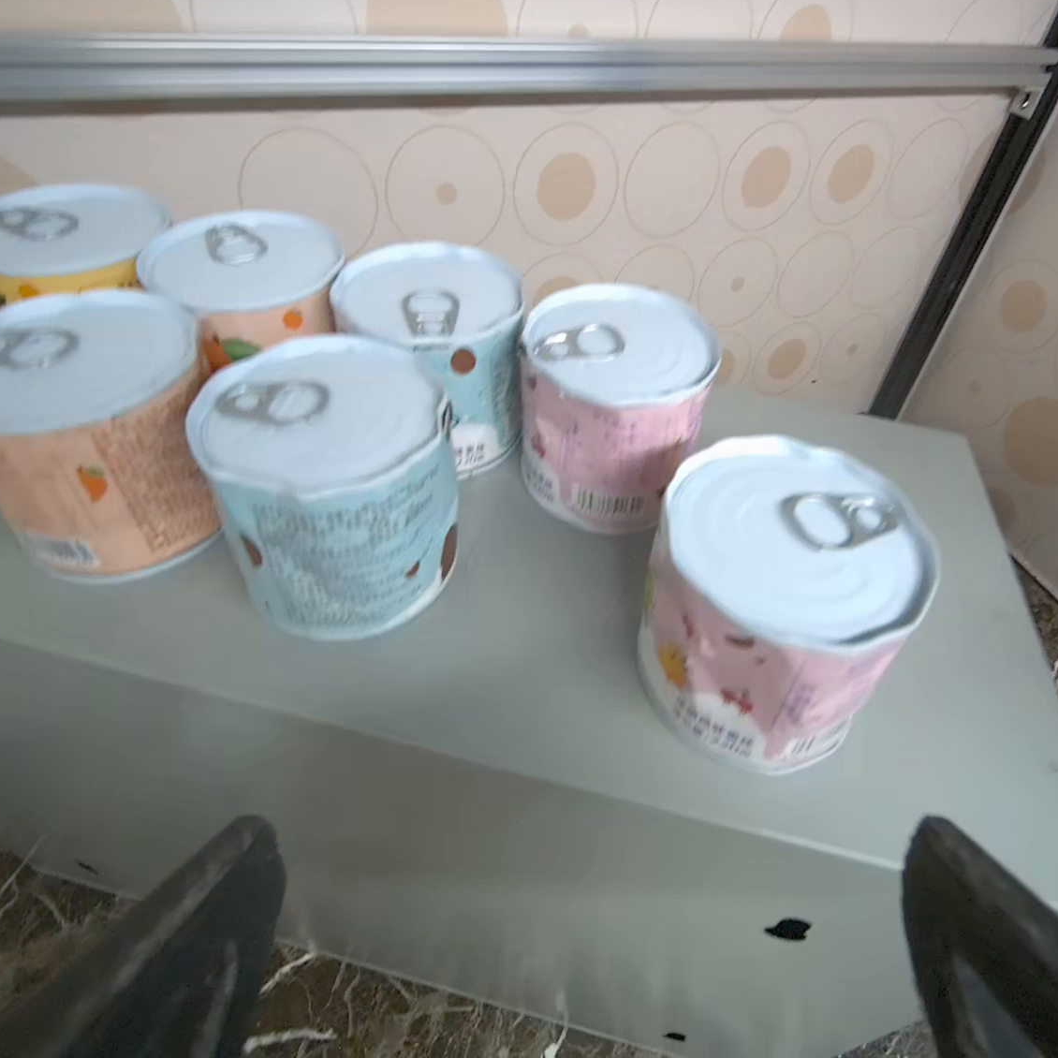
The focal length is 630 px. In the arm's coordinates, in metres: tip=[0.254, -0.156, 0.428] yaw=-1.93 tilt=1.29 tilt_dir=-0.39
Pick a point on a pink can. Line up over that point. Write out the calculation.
Pink can: at (790, 605)
Spot straight below the gripper: (552, 990)
Offset right in the image ≈ 0.055 m
Offset up in the image ≈ 0.062 m
Image right, in the arm's axes = (cos(yaw), sin(yaw)) = (cos(-1.93), sin(-1.93)) = (-0.352, -0.936)
Image up, in the arm's axes = (-sin(yaw), cos(yaw)) = (0.936, -0.352)
Move = offset right · image right + offset up · image up = 0.055 · (-0.352, -0.936) + 0.062 · (0.936, -0.352) = (0.039, -0.073) m
Target = tip + move = (0.254, -0.156) + (0.039, -0.073) = (0.293, -0.229) m
Length of the move = √(0.039² + (-0.073)²) = 0.083 m
Lined up before moving (within 0.02 m)? 0.083 ≥ 0.02, so no
